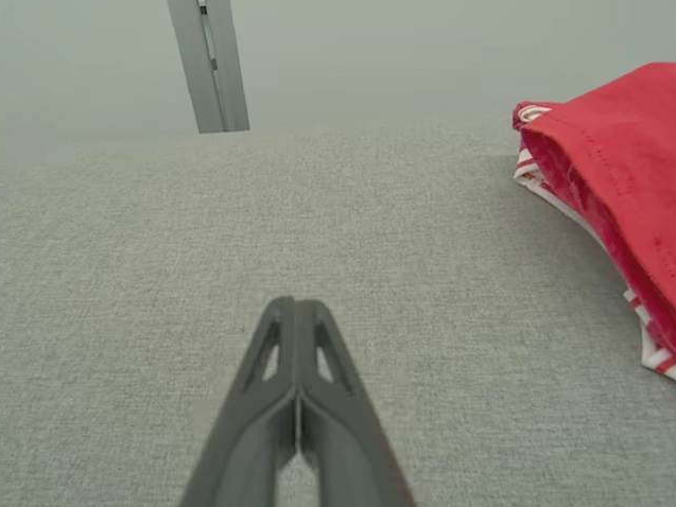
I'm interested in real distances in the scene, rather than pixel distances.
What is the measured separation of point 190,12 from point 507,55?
40.8 cm

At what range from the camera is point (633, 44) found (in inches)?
27.63

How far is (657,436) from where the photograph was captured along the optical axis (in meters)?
0.189

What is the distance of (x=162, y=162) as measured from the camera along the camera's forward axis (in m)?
0.384

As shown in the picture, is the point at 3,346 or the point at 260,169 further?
the point at 260,169

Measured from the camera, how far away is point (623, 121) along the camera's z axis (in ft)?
0.832

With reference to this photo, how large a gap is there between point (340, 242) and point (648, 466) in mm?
160

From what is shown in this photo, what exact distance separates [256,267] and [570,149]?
0.154 metres

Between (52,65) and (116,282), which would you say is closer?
(116,282)

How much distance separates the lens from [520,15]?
67.7 cm

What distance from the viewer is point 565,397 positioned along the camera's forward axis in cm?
20.2

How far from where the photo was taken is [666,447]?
0.186 metres

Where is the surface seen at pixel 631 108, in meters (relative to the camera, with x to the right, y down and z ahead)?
(0.137, -0.067, 0.262)

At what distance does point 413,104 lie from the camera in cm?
73.4

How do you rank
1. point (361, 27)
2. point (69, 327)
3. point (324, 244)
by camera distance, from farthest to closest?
1. point (361, 27)
2. point (324, 244)
3. point (69, 327)

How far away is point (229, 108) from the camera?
0.735 m

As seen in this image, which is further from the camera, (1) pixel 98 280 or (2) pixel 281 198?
(2) pixel 281 198

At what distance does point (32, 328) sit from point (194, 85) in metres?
0.550

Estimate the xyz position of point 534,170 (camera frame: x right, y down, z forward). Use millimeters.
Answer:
(110, -46, 310)

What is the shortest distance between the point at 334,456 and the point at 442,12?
694 millimetres

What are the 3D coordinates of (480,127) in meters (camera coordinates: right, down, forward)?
(0.105, -0.093, 0.406)

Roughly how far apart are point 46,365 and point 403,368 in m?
0.156

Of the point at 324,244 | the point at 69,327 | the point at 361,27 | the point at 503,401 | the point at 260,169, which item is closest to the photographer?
the point at 503,401
